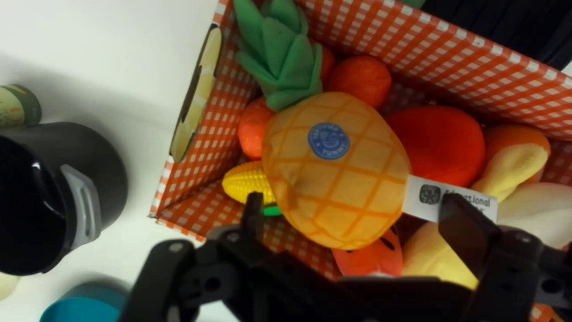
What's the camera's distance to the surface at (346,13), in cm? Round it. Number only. 20
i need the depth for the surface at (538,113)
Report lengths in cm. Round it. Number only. 21
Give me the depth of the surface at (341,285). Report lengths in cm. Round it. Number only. 9
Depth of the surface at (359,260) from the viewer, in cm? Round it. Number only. 21
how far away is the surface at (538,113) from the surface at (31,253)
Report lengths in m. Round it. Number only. 0.39
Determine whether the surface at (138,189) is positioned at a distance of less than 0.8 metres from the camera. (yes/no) Yes.
